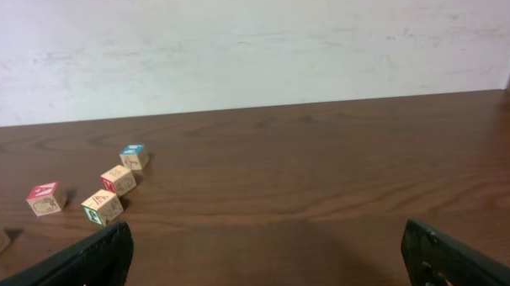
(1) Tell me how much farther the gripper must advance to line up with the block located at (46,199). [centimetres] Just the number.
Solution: 21
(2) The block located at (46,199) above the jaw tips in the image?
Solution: yes
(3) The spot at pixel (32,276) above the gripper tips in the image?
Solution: no
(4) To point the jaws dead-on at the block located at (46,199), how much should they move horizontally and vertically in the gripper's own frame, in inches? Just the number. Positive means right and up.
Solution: [-11, -5]
